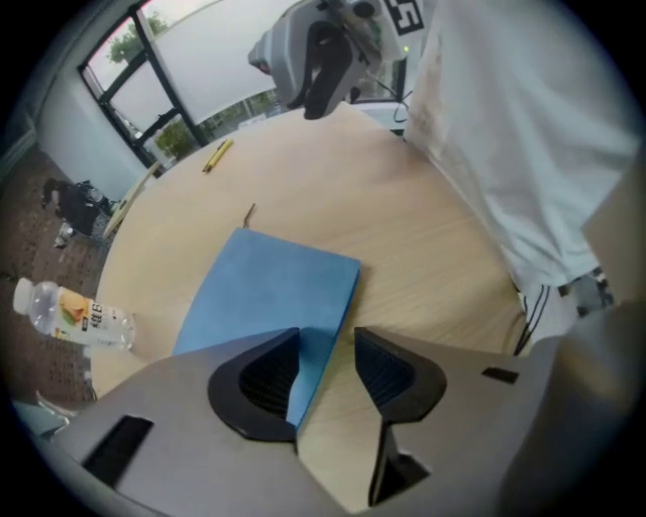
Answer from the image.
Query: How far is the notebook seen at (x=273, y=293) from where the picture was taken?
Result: The camera is 115 millimeters from the notebook seen at (x=273, y=293).
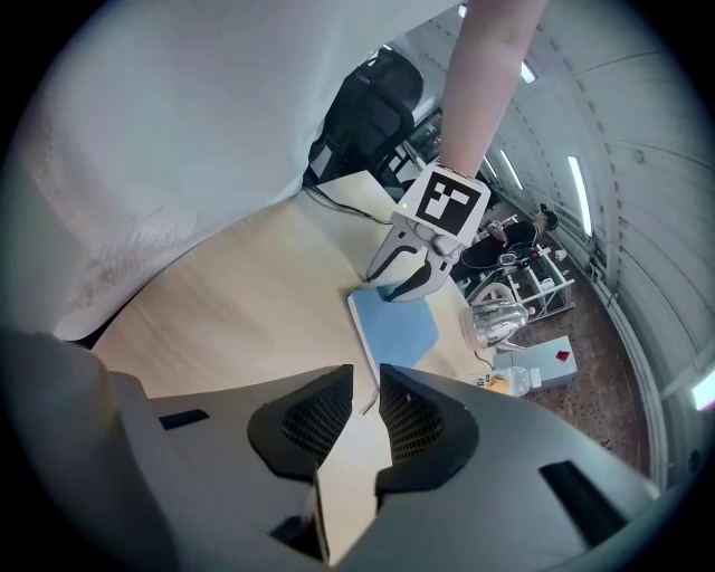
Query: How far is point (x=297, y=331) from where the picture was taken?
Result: The camera is 178 millimeters from point (x=297, y=331).
